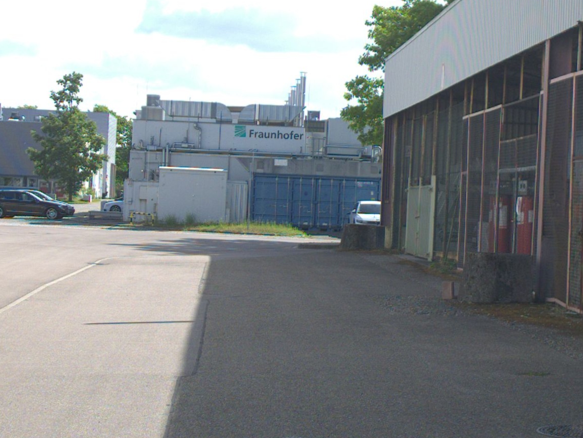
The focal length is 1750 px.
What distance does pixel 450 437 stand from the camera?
11161mm

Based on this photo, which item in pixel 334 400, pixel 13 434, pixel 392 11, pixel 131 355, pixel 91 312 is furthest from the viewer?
pixel 392 11

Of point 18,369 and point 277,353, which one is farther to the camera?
point 277,353

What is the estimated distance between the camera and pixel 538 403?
13141mm

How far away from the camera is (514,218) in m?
32.3

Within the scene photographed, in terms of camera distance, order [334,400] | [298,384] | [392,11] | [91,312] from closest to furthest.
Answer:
[334,400], [298,384], [91,312], [392,11]

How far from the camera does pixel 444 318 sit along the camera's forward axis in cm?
2247

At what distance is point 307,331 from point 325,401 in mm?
6838

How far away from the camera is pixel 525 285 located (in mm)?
25350

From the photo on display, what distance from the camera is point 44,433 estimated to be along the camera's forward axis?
1100 centimetres

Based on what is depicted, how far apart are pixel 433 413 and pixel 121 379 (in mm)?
3092

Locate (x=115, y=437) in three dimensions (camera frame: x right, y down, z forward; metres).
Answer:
(-1.09, 1.35, 10.82)

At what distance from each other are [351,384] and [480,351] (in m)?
3.72

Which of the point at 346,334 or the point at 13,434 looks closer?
the point at 13,434

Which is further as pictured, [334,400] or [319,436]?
[334,400]

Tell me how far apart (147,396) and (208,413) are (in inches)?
44.6

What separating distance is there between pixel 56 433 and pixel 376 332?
909 centimetres

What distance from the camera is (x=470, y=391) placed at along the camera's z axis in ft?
45.7

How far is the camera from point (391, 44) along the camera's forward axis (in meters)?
59.5

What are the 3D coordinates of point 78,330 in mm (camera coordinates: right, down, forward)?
(-2413, 1254, 19785)

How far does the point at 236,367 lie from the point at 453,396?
2.60 meters

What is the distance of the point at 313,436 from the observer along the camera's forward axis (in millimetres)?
11077

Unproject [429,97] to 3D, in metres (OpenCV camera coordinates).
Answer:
(3.45, -3.00, 43.95)
